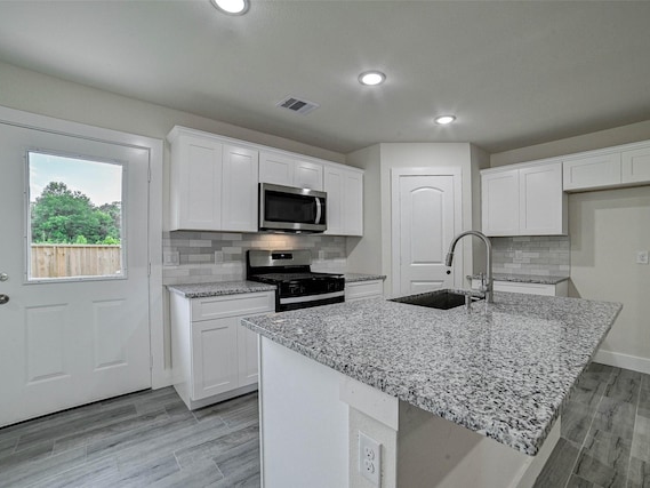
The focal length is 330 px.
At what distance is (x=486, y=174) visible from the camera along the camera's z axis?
12.0ft

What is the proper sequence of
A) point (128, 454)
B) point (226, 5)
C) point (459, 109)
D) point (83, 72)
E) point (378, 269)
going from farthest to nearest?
point (378, 269)
point (459, 109)
point (83, 72)
point (128, 454)
point (226, 5)

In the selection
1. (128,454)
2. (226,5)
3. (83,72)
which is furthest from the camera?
(83,72)

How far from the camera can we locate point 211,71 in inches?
87.7

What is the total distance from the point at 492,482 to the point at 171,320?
8.29 ft

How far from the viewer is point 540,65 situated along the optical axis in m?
2.05

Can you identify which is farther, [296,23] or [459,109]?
[459,109]

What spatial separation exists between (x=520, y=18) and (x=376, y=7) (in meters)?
0.76

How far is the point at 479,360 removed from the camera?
2.77 ft

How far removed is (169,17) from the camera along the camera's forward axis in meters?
1.72

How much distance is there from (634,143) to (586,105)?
2.09 feet

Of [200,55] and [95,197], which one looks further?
[95,197]

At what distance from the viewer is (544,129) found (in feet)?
10.3

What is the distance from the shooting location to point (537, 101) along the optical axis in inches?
99.8

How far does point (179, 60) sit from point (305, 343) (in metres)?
2.01

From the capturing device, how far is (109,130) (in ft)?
8.45

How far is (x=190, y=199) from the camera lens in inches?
105

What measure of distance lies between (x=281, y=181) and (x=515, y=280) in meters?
2.56

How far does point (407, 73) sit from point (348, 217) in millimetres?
1782

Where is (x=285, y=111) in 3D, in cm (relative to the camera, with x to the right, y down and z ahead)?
(-34, -115, 285)

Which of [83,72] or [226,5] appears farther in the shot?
[83,72]

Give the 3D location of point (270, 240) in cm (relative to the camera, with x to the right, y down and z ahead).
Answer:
(-56, -4, 341)

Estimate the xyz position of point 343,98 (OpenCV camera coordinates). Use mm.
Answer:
(152, -1165, 2603)
